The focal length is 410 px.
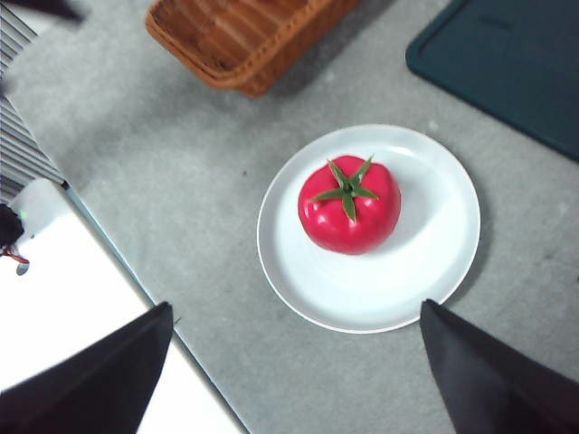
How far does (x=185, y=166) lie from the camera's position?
0.452 m

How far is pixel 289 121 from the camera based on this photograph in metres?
0.428

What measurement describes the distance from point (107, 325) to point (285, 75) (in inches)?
12.61

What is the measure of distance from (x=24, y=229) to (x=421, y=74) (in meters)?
0.480

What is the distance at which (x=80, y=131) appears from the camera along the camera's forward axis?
1.750 ft

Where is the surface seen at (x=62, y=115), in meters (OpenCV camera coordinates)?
(-0.318, -0.137, 0.557)

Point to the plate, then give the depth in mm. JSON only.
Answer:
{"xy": [434, 262], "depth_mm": 325}

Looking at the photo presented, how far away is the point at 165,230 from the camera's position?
429 mm

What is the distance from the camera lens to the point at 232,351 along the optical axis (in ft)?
1.169

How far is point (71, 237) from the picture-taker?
46.4cm

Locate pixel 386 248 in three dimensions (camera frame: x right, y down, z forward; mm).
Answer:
(76, 27, 343)

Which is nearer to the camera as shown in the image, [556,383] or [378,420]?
[556,383]

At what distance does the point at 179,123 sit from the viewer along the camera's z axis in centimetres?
48.0

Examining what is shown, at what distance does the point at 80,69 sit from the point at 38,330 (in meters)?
0.366

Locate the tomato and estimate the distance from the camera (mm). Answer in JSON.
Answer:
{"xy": [350, 207], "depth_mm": 299}

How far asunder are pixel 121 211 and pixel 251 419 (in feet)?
0.872

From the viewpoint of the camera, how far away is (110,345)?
3.68 inches

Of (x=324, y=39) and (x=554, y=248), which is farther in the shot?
(x=324, y=39)

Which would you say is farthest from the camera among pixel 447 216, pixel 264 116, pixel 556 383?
pixel 264 116
